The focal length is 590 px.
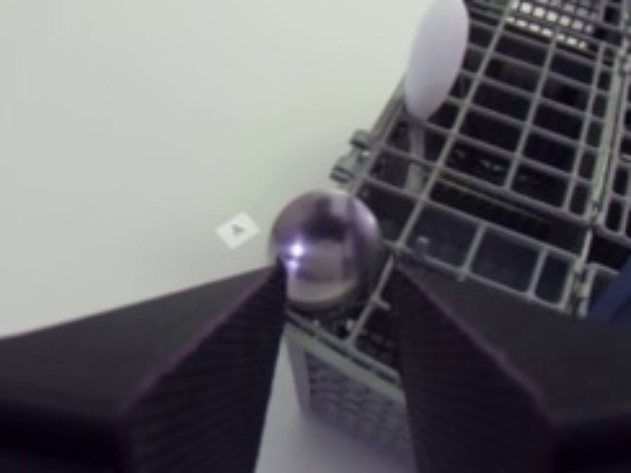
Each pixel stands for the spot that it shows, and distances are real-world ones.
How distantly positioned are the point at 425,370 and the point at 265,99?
28.2 centimetres

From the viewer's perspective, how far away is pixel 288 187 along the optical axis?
313 mm

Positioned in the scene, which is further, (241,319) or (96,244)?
(96,244)

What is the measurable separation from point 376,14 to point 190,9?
0.133 meters

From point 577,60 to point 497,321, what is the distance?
0.529 ft

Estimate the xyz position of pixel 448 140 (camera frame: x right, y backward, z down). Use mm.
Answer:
(41, -175, -29)

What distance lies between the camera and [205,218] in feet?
0.999

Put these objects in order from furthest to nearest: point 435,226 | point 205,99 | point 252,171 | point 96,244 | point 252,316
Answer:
point 205,99 > point 252,171 > point 96,244 > point 435,226 > point 252,316

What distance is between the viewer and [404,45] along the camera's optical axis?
0.368 metres

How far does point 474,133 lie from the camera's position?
7.11 inches

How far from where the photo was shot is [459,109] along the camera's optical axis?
18.0cm

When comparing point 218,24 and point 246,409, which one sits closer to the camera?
point 246,409

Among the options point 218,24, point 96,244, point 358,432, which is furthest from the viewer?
point 218,24

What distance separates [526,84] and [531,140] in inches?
1.02

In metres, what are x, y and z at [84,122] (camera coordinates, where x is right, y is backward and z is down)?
(-0.143, -0.336, -0.065)

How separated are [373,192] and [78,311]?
180mm

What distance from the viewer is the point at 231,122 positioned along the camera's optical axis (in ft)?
1.102

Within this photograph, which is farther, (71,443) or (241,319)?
(241,319)

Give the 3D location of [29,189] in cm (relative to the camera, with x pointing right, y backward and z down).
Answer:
(-16.6, -31.2, -2.1)

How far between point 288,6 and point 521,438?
15.22 inches

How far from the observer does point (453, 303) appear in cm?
7.9

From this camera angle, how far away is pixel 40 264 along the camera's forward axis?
0.289m

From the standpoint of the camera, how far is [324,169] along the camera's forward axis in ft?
1.045
